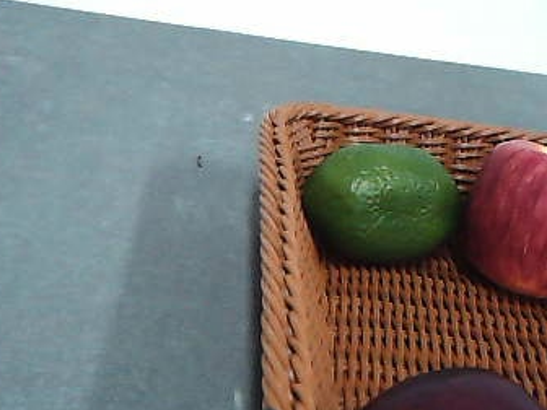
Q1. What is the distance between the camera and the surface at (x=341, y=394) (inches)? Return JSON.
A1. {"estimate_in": 11.2}

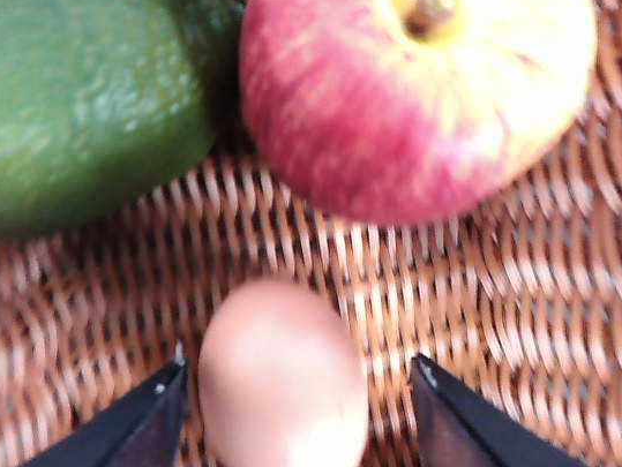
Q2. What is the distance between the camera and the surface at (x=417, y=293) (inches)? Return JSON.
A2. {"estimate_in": 6.4}

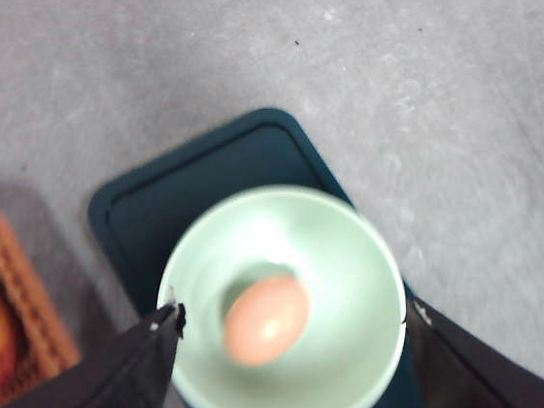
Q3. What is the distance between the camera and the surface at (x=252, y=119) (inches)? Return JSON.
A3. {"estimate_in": 12.9}

